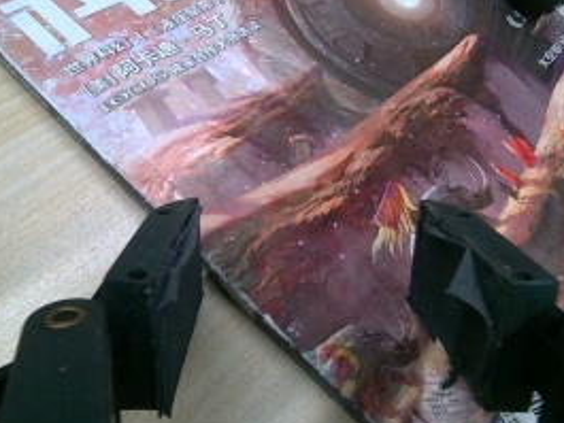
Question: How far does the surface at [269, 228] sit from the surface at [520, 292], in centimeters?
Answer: My estimate is 6.1 cm.

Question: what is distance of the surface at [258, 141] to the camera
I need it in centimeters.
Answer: Estimated at 12.8 cm.

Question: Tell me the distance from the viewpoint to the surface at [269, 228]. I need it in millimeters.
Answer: Close to 114 mm.

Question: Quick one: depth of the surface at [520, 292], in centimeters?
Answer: Roughly 6.8 cm.

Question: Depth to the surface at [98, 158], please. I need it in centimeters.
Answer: Roughly 12.2 cm.

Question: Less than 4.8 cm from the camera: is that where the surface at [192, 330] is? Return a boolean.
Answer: false

